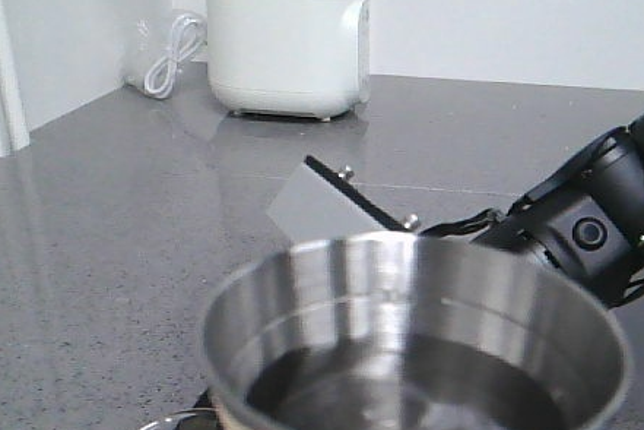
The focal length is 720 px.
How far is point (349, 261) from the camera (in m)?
0.105
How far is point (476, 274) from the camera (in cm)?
10.6
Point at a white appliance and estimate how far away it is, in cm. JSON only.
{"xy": [288, 32], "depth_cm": 83.8}
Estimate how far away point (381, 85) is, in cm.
112.7
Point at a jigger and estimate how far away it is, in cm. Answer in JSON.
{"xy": [416, 354], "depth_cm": 11.2}
